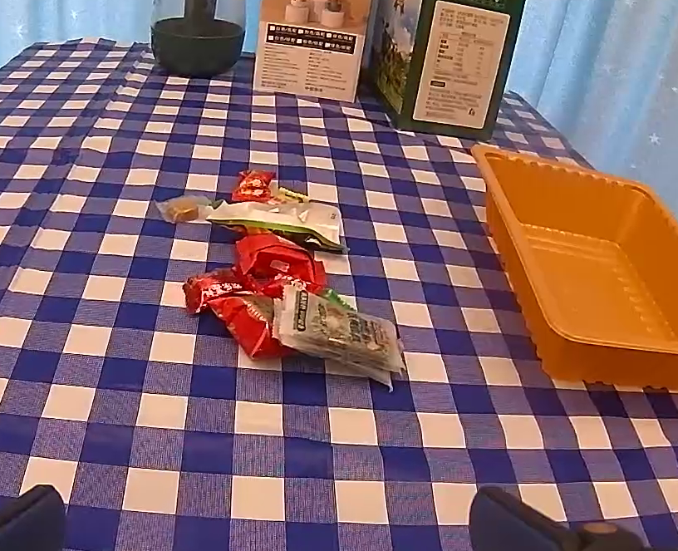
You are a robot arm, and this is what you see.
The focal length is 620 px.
From the look of it, the spot at (277, 100) is 75.0 centimetres from the camera.
The camera is separated from the spot at (389, 277) by 49.1 centimetres.
The z-distance from the camera to the spot at (422, 365) is 41.5 centimetres.
From the camera's viewpoint, the closer of the spot at (114, 164) and the spot at (533, 52) is the spot at (114, 164).
